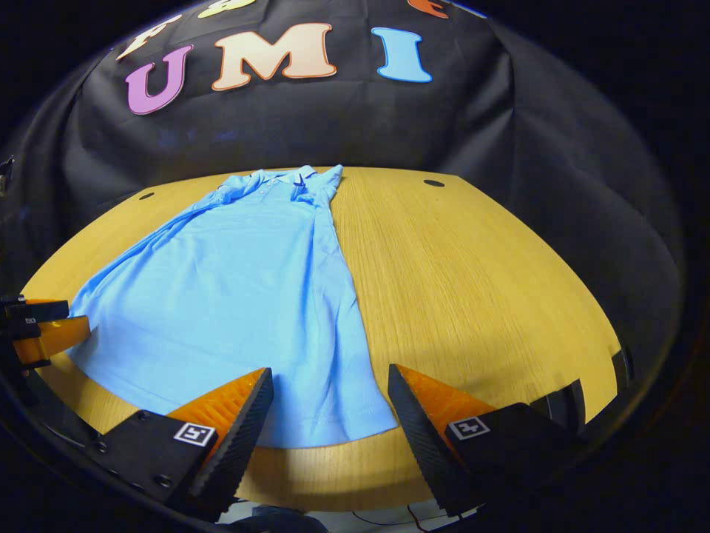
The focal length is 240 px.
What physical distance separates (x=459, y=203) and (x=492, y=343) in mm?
353

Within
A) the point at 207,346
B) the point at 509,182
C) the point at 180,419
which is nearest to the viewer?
the point at 180,419

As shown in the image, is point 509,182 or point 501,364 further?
point 509,182

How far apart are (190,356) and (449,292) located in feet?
0.789

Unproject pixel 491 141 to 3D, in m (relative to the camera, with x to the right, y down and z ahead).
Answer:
(0.515, -0.513, 0.639)

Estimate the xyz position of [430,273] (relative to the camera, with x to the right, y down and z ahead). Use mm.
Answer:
(81, 8, 244)

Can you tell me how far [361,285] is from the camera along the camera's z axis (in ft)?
0.734

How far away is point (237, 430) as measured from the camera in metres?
0.065

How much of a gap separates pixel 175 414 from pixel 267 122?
28.92 inches

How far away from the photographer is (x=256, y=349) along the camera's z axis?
15.7 centimetres

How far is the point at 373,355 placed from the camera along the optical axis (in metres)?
0.161

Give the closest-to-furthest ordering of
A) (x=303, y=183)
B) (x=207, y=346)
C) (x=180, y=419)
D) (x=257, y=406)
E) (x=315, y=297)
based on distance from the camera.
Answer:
(x=180, y=419)
(x=257, y=406)
(x=207, y=346)
(x=315, y=297)
(x=303, y=183)

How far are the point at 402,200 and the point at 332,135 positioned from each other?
0.365 metres

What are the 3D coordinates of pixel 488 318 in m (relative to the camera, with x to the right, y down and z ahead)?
(0.128, 0.054, 0.193)

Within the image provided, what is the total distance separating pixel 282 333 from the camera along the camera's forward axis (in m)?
0.172

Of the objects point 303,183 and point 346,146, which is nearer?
point 303,183

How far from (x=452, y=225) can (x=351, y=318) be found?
0.255 meters

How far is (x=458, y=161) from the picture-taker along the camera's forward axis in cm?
69.5

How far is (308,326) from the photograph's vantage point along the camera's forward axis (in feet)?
0.591

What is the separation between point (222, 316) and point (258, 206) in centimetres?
26.4

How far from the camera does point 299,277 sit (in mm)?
225

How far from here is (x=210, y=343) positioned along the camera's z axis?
15.3 cm
